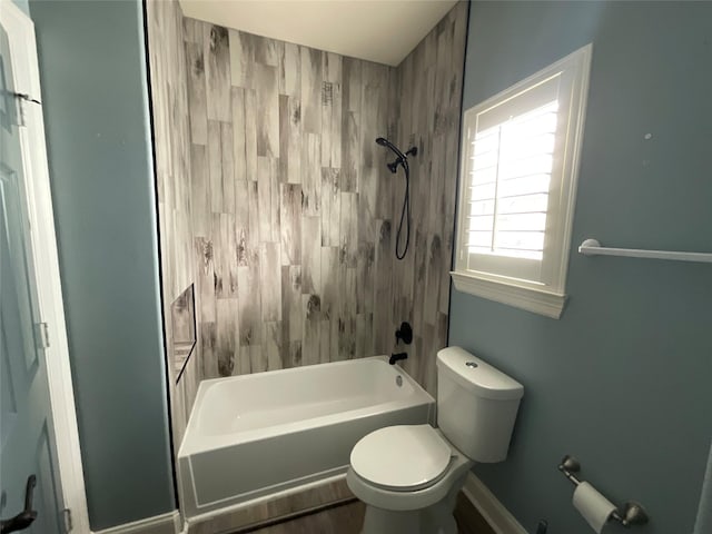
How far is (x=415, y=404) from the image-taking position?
183 centimetres

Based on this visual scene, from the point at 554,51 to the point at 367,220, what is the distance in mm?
1445

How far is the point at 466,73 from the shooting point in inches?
60.4

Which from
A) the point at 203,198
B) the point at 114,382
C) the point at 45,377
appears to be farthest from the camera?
the point at 203,198

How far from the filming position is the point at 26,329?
837 millimetres

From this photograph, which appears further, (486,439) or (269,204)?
(269,204)

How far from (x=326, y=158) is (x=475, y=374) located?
5.53ft

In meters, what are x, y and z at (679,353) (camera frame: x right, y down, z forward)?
(0.86, 0.23, 0.79)

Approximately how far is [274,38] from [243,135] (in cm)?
65

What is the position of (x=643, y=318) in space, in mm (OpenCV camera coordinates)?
(837, 151, 863)

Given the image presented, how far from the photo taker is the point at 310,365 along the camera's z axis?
2.33 m

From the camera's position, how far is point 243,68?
190 cm

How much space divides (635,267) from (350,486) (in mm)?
1257

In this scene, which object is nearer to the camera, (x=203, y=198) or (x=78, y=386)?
(x=78, y=386)

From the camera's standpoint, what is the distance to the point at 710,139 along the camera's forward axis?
72cm

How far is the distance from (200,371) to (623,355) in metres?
2.25

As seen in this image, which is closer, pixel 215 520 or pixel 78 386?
pixel 78 386

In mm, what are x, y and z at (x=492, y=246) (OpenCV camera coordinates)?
(625, -94, 1361)

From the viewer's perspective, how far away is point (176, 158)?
1500 millimetres

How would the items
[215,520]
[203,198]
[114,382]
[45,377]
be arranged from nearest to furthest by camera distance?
[45,377] < [114,382] < [215,520] < [203,198]

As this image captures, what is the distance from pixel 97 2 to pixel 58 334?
1167mm

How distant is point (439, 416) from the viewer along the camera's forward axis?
1449 millimetres

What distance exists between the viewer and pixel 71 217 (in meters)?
1.08
